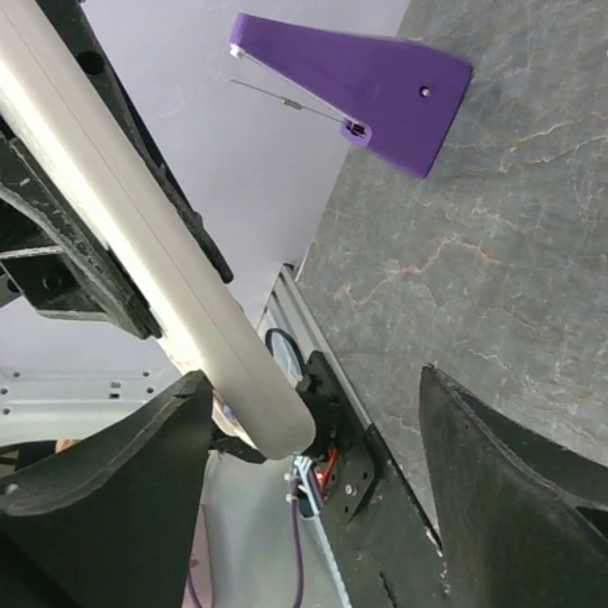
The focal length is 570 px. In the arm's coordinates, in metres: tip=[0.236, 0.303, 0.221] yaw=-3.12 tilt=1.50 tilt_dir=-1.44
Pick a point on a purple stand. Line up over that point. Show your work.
Purple stand: at (386, 79)
Spot straight below the gripper: (314, 380)
Error right in the picture ≈ -0.116 m (measured parallel to the ground, though from here the point appears right of the landing spot)
Error up in the picture ≈ 0.361 m
Picture right, in the arm's axes = (cos(yaw), sin(yaw)) = (cos(-3.12), sin(-3.12)) = (-1.000, -0.022)
Picture up, in the arm's axes = (-sin(yaw), cos(yaw)) = (0.022, -1.000)
Move = error right * picture right + error up * picture up = -0.116 * (-1.000, -0.022) + 0.361 * (0.022, -1.000) = (0.124, -0.358) m
Goal = tip + move = (0.236, 0.303) + (0.124, -0.358) = (0.360, -0.055) m
Length of the move = sqrt(0.124^2 + (-0.358)^2) = 0.379 m
Already lined up (within 0.02 m)? 0.379 >= 0.02, so no
